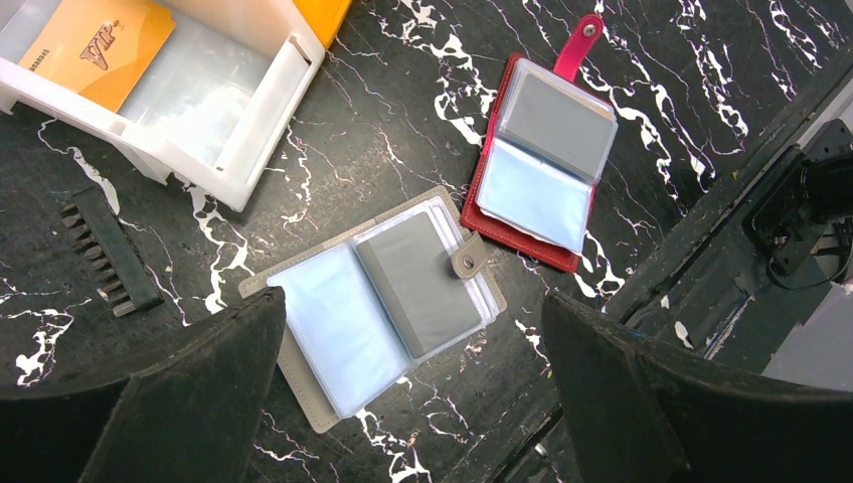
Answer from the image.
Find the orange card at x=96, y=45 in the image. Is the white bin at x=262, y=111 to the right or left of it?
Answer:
right
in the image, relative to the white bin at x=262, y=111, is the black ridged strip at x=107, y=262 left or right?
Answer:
left
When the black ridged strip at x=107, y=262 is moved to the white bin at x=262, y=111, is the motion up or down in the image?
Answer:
up
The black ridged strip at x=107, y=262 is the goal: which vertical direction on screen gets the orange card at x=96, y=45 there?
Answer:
down
